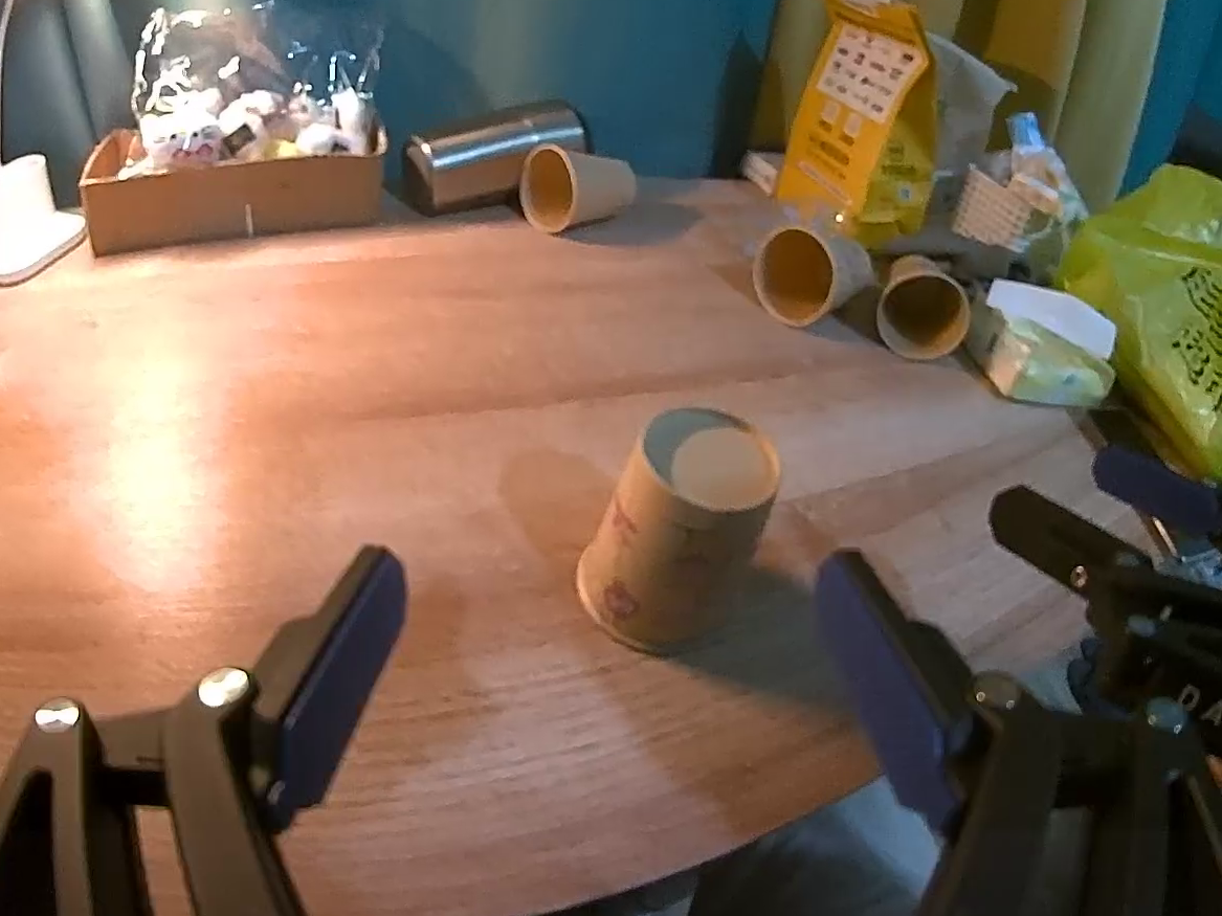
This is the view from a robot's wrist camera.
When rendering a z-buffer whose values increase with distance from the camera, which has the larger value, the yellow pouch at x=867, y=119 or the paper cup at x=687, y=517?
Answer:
the yellow pouch
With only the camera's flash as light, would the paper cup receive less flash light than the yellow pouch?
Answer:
no
